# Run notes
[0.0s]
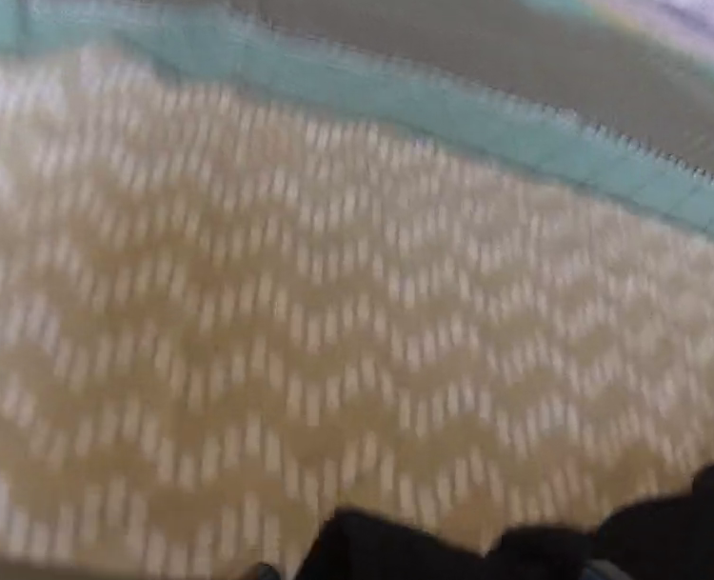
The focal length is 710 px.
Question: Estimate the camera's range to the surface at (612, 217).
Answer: 0.433 m

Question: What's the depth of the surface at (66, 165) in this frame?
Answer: 0.313 m

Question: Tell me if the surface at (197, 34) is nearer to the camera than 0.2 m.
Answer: No

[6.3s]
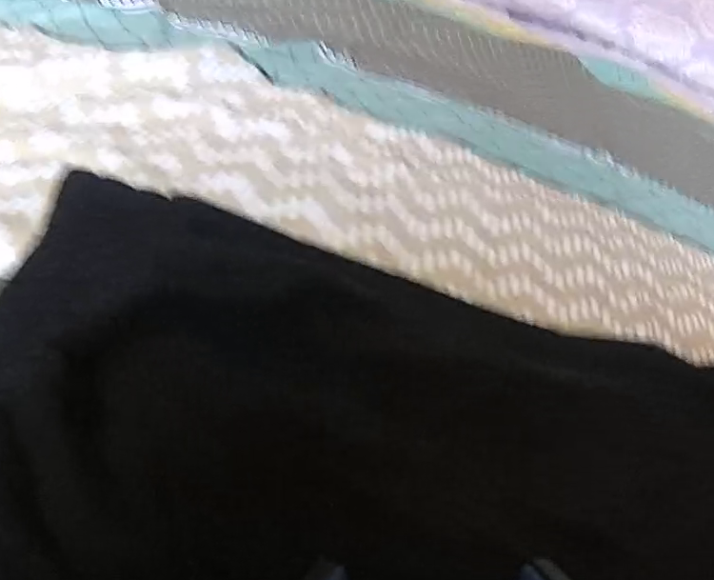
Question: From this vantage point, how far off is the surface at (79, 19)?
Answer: 0.496 m

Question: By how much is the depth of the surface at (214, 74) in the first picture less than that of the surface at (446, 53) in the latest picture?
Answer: 0.229 m

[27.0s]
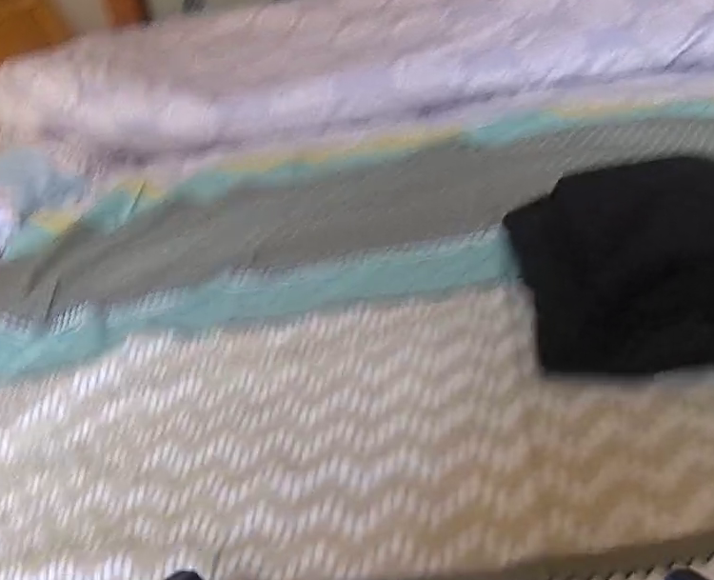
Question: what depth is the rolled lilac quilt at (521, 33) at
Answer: 1.018 m

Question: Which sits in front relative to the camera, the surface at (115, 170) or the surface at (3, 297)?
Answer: The surface at (3, 297)

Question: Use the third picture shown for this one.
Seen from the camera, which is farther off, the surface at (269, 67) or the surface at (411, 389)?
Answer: The surface at (269, 67)

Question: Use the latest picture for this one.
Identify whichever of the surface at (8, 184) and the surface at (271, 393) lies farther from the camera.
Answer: The surface at (8, 184)

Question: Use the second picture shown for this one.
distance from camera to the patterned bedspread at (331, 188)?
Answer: 0.390 m

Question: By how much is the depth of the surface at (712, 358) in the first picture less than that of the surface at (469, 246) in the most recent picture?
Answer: 0.232 m

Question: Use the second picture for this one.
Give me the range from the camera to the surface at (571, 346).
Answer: 0.305 m

